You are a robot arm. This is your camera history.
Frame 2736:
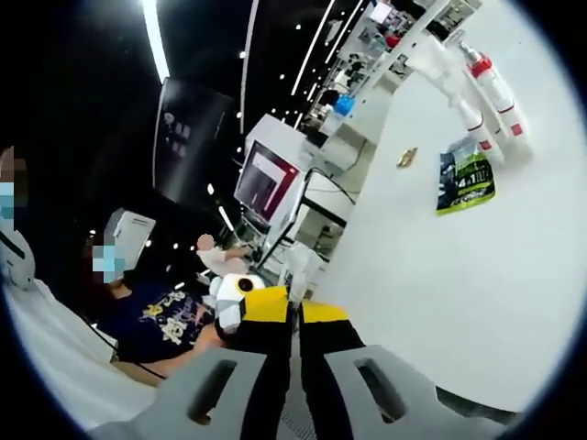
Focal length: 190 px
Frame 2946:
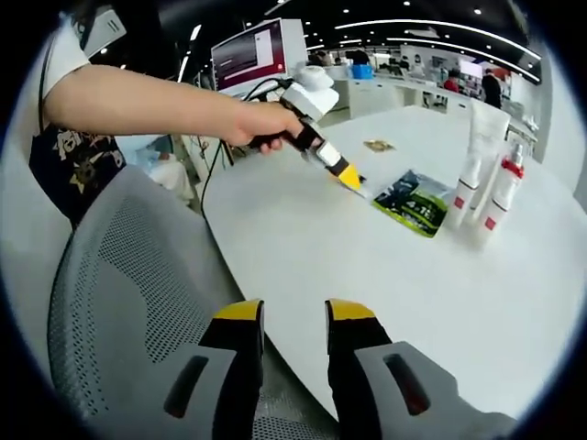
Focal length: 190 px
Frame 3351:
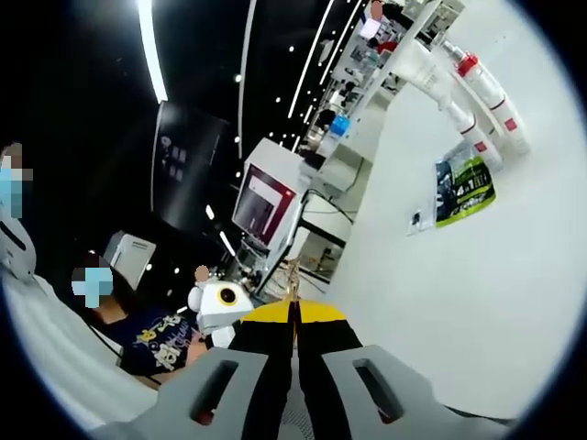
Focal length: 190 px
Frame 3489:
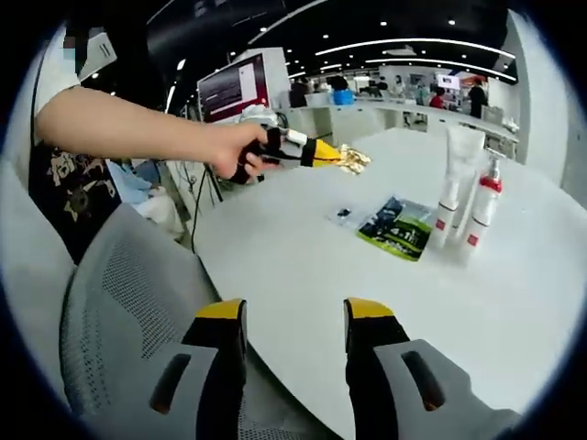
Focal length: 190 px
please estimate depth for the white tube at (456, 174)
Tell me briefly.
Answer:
0.19 m from the camera.
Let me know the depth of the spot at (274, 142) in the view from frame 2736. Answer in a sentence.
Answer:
I'd say 4.45 m.
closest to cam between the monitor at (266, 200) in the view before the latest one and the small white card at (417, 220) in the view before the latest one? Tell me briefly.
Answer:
The small white card, it seems.
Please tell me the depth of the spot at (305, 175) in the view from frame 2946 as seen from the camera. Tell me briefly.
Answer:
Roughly 0.39 m.
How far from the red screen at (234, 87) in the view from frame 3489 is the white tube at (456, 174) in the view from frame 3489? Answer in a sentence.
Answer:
It comes to 0.73 m.
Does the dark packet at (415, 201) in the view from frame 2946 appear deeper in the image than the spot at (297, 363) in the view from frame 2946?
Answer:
yes
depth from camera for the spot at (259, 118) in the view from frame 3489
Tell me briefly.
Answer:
Roughly 0.30 m.
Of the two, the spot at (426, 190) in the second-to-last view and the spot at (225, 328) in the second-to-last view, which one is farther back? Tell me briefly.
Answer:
The spot at (426, 190) in the second-to-last view, by depth.
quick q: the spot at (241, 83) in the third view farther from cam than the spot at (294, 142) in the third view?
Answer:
no
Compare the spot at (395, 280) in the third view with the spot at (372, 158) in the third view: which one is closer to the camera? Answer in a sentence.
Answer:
The spot at (395, 280) in the third view is closer.
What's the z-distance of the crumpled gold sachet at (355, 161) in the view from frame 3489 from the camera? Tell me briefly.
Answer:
About 0.31 m.
